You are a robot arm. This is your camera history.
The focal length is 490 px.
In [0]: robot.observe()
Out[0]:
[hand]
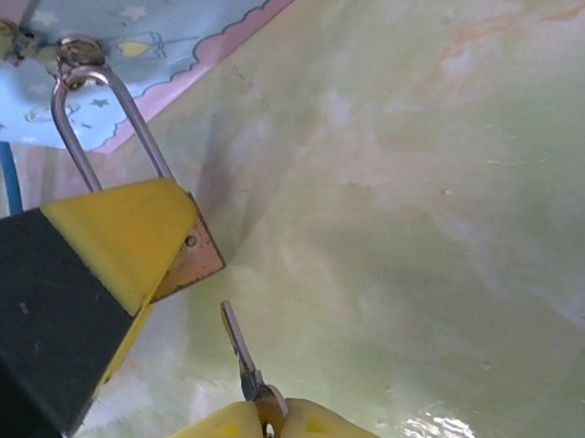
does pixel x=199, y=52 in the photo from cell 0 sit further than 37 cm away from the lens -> no
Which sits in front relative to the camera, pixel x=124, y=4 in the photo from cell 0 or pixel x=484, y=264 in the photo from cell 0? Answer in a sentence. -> That's pixel x=484, y=264 in the photo from cell 0.
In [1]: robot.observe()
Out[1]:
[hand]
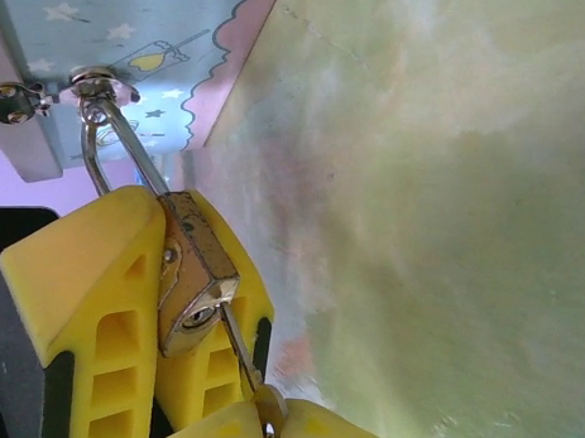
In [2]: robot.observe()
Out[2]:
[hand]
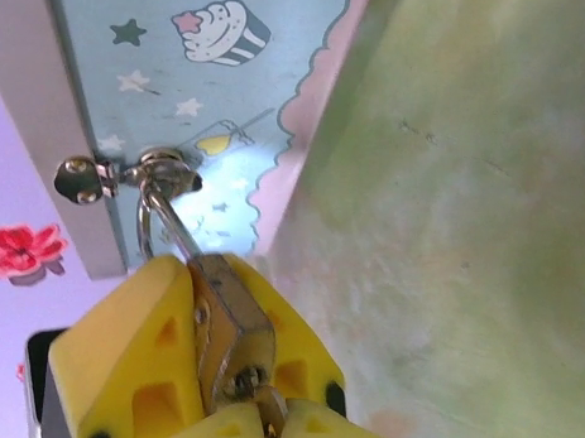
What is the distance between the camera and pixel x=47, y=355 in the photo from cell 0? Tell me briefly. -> Roughly 11.4 cm.
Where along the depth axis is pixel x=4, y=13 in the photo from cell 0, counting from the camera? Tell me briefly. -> Estimated at 11.4 cm.
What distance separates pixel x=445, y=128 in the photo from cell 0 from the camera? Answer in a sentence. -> I'd say 10.3 cm.
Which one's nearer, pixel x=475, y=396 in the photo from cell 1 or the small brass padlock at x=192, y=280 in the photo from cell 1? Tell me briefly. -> Pixel x=475, y=396 in the photo from cell 1.
